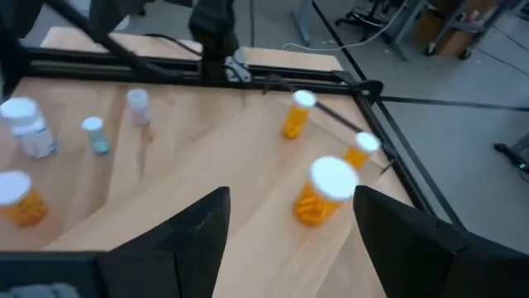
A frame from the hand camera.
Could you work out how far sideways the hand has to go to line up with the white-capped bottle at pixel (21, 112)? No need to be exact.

left: 34 cm

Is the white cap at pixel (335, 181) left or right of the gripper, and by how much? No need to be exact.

right: 5 cm

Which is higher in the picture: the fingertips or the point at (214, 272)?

the fingertips

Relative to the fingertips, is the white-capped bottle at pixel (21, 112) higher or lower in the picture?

higher

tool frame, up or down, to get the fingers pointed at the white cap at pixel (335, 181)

down

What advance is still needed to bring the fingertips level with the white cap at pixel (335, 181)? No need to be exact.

11 cm

